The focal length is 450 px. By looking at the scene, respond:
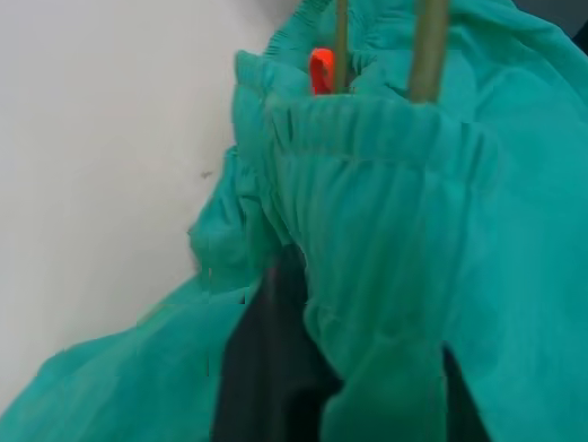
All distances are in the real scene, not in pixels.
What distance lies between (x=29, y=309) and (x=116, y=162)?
2.96 inches

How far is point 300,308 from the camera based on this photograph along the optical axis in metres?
0.07

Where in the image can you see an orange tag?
[319,69]

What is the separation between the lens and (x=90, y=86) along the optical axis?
23.6 cm

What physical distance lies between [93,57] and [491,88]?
0.684 feet

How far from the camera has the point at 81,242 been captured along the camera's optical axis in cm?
19.0

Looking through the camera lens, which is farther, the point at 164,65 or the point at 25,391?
the point at 164,65

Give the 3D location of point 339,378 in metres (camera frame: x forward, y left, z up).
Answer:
(0.061, -0.006, -0.021)

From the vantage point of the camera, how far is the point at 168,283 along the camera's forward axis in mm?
184

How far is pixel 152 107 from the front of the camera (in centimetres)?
22.4

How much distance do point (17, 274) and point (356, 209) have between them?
179 mm

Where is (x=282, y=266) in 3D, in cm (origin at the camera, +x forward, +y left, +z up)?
(7.1, 0.2, -0.7)

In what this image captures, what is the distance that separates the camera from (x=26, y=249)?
19.1cm

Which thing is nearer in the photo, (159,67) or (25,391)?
(25,391)

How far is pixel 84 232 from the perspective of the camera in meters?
0.19

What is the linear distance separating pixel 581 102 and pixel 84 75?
0.24 meters

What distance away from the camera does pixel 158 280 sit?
18.2 cm

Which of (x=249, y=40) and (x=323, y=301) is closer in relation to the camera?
(x=323, y=301)
